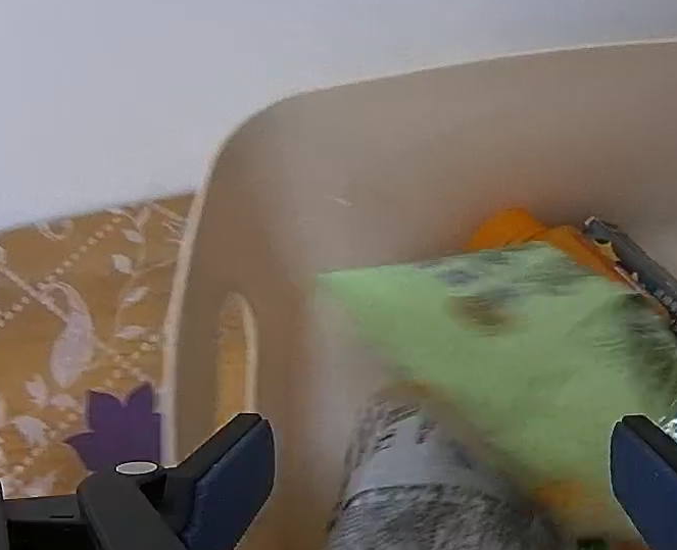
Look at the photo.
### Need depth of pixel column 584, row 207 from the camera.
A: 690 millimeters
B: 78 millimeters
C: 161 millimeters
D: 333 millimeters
D

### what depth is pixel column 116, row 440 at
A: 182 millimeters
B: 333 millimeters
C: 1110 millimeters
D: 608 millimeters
B

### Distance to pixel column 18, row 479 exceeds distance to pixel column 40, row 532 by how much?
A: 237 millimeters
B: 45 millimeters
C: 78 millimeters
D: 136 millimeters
A

